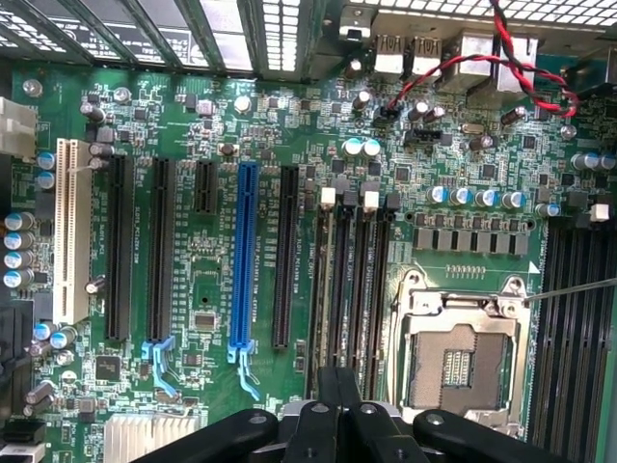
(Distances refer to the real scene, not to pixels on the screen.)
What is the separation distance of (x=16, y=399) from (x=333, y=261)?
0.561 feet

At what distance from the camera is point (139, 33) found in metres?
0.151

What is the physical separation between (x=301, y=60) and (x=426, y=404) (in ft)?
0.603

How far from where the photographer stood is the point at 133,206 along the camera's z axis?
0.189 meters

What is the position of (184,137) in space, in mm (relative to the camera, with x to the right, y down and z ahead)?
(-62, -49, 189)

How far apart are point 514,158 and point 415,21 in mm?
90

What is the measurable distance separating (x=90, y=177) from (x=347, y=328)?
149 millimetres

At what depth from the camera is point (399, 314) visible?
18.5cm

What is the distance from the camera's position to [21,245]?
179mm

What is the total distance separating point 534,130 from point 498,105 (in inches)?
1.06

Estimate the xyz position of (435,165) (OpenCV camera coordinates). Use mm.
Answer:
(67, -37, 198)

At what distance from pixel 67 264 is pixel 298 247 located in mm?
109

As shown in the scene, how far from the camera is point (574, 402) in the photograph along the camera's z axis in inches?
8.19

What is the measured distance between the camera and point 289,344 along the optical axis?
0.653ft

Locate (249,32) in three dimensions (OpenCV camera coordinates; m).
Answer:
(-0.022, -0.076, 0.140)

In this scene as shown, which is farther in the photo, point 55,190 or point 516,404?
point 516,404

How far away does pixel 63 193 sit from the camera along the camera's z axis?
0.172m

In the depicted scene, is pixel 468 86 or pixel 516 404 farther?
pixel 516 404

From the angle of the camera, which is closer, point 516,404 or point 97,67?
point 97,67

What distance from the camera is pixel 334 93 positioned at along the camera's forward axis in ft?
0.631

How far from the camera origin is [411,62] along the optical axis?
180 millimetres
